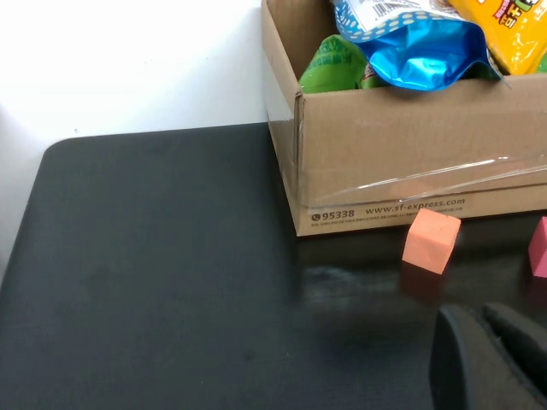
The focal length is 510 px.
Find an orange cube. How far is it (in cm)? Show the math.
Position in the image: (431, 242)
Edges: (421, 267), (439, 212)
Size in pixels = sqrt((439 - 421)^2 + (267 - 212)^2) = 58 px
Physical size: about 5.2 cm
Depth = focal length * physical size / size in pixels = 510 * 5.2 / 58 = 45.7 cm
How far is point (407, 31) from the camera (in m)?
0.363
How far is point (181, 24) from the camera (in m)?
0.561
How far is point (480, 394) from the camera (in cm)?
7.6
